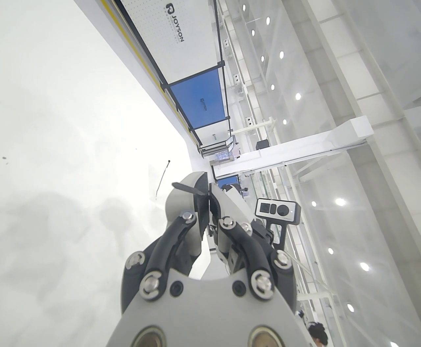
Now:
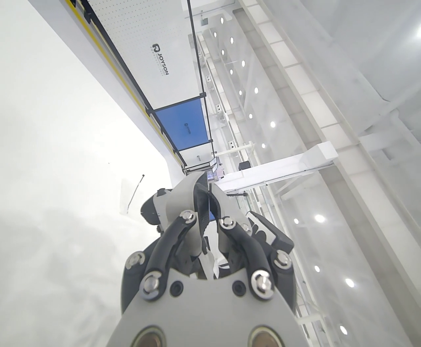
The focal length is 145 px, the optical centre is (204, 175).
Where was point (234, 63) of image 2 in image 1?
[257, 21]
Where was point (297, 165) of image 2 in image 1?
[322, 144]
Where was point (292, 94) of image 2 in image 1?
[327, 58]
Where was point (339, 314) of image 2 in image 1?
[348, 291]
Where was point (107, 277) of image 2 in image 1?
hidden
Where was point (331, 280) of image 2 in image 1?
[344, 261]
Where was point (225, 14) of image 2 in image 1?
out of view
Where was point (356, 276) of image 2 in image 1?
[372, 261]
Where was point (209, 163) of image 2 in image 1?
[225, 142]
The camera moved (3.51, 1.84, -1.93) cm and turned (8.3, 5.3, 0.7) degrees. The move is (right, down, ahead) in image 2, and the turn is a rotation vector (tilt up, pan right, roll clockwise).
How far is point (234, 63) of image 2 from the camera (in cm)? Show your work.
Same point in image 1: (257, 21)
Lens distortion: small
Without the rotation = (257, 21) rotated by (-8.3, -5.3, -0.7) degrees = (235, 63)
Shift in x = 235 - 234 = 1 px, too small to triangulate
Depth ≈ 484.3 cm
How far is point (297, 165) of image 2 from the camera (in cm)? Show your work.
Same point in image 1: (322, 144)
Lens distortion: small
Without the rotation = (322, 144) rotated by (-8.3, -5.3, -0.7) degrees = (299, 166)
Shift in x = 299 - 297 = 2 px, too small to triangulate
Depth ≈ 306.4 cm
